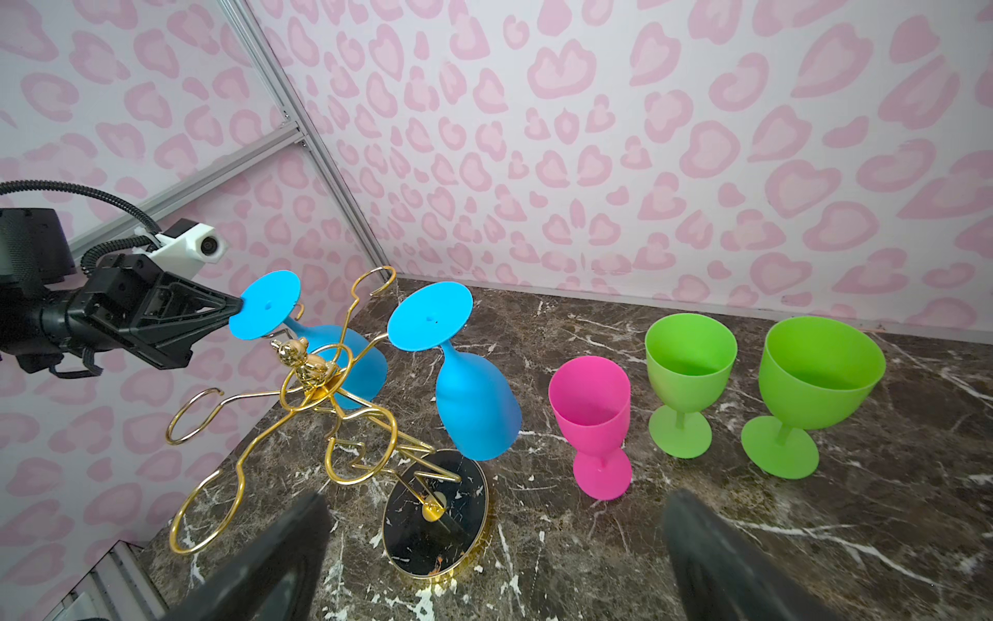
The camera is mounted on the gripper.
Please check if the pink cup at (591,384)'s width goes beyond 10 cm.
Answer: no
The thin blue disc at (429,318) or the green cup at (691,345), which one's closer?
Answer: The thin blue disc.
